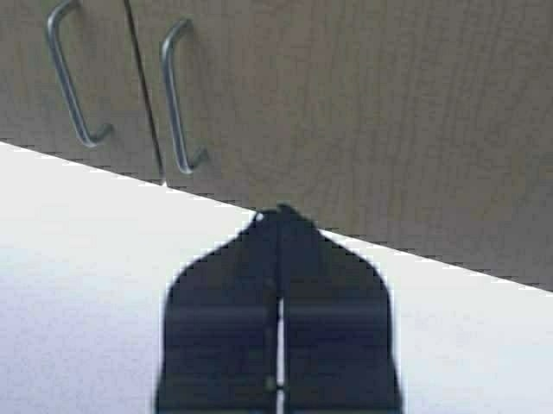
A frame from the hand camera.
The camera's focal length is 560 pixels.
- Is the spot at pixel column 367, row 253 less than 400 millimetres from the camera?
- no
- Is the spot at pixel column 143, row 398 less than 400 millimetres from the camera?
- no
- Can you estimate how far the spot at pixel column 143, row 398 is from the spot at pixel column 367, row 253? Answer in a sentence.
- In the real scene, the spot at pixel column 367, row 253 and the spot at pixel column 143, row 398 are separated by 317 millimetres, point to point.
